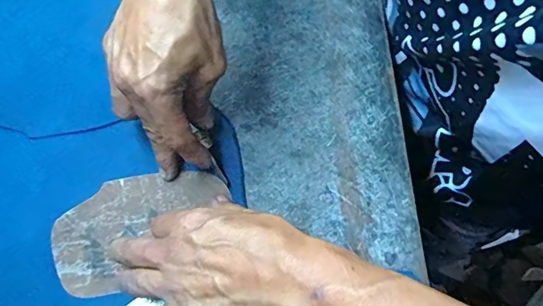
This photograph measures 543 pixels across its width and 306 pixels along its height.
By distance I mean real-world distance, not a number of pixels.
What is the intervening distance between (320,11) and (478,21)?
0.598ft

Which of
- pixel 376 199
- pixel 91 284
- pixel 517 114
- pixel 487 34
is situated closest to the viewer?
pixel 487 34

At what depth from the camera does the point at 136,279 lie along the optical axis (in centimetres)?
29.9

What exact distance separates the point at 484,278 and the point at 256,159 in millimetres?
1174

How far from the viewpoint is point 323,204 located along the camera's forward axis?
1.229 ft

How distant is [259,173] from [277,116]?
55 mm

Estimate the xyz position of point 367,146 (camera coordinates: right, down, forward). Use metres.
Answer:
(0.082, -0.006, 0.393)

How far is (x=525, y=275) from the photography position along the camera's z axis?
4.227 feet

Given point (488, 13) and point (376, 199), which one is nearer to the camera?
point (488, 13)

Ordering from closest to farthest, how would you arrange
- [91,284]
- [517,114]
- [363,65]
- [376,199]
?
[517,114]
[91,284]
[376,199]
[363,65]

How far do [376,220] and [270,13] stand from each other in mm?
219

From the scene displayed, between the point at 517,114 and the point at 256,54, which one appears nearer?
the point at 517,114

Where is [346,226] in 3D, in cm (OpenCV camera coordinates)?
(6.0, 6.0, 36.9)

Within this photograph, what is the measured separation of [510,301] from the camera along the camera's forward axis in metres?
1.26

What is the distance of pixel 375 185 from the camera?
380 millimetres

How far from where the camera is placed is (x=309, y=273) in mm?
239

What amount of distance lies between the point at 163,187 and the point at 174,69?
116mm

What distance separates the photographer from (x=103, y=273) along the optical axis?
13.59 inches

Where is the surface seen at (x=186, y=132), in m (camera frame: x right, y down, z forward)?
(-0.060, -0.014, 0.322)

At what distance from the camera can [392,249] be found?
0.36 metres

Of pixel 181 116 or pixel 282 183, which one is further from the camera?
pixel 282 183

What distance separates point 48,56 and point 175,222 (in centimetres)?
23.5

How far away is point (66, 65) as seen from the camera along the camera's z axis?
16.66 inches
